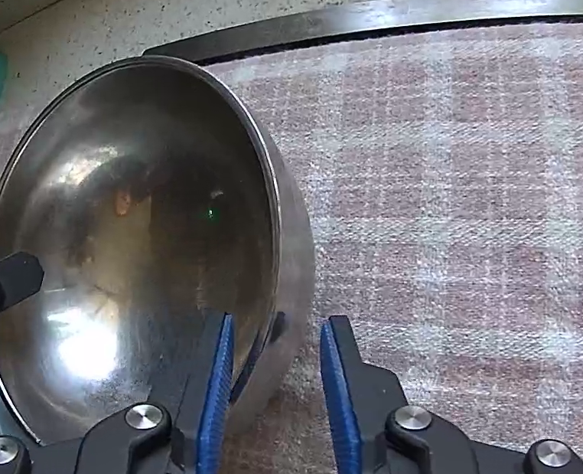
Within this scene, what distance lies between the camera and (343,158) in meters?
0.192

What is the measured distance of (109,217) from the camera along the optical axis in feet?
0.593

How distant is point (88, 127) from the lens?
6.85 inches

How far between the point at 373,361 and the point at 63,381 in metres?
0.121

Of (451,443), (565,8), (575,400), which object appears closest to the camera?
(451,443)

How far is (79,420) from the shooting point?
15.4 cm

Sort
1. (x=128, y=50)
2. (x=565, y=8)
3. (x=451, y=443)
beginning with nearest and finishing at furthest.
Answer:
(x=451, y=443) → (x=565, y=8) → (x=128, y=50)

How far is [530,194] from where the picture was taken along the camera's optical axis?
15.6 centimetres

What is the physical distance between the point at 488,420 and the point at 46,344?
17.1 cm

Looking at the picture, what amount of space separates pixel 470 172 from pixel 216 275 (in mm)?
101

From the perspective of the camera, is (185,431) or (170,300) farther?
(170,300)

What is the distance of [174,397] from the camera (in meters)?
0.089

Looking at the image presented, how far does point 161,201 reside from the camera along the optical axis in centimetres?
17.4

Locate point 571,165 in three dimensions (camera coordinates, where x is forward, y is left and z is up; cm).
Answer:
(15.2, -10.5, 2.5)

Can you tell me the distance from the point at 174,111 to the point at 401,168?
3.51 inches

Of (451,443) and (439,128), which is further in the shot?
(439,128)

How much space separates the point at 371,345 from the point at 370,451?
0.097 meters

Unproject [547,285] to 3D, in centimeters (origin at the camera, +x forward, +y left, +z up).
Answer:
(14.8, -9.0, -1.8)

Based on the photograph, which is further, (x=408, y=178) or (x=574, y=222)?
(x=408, y=178)

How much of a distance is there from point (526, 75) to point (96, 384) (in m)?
0.209

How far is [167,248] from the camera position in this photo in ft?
0.569

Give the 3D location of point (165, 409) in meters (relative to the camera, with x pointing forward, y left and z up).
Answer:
(0.082, 0.023, -0.032)

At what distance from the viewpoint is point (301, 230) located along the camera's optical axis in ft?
0.438
